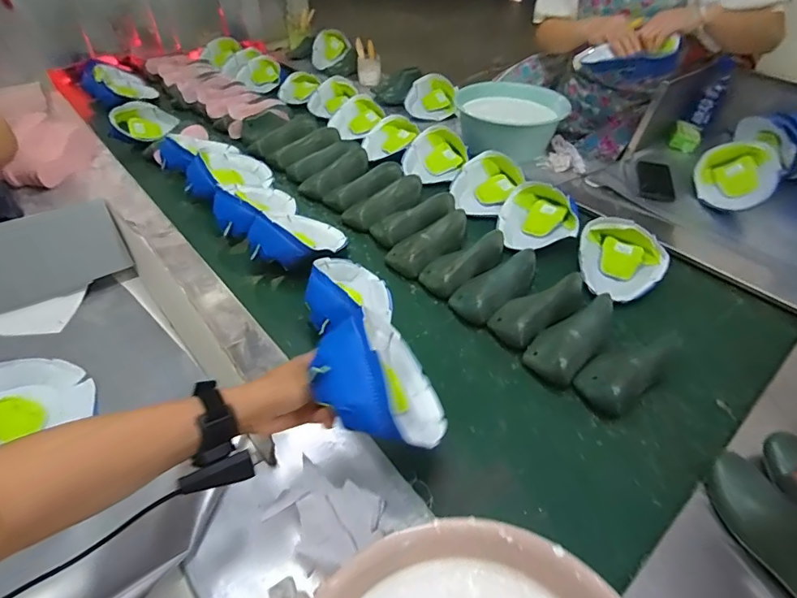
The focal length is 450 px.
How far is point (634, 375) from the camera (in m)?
0.685
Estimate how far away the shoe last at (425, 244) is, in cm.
95.2
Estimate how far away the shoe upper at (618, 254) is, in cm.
89.1
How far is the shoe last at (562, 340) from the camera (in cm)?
76.3
